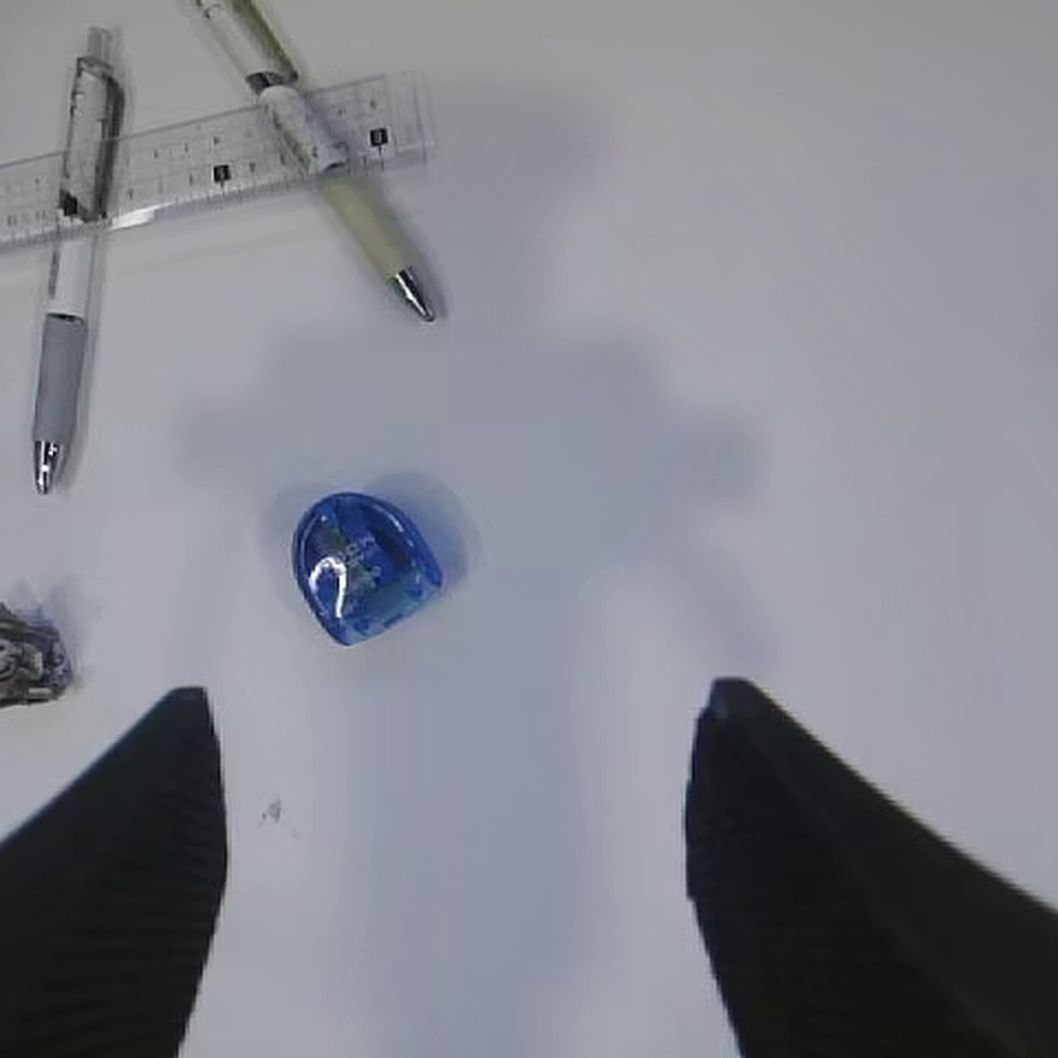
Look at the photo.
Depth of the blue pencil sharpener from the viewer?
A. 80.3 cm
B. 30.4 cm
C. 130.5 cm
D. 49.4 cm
B
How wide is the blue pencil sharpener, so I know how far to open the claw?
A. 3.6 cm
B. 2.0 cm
A
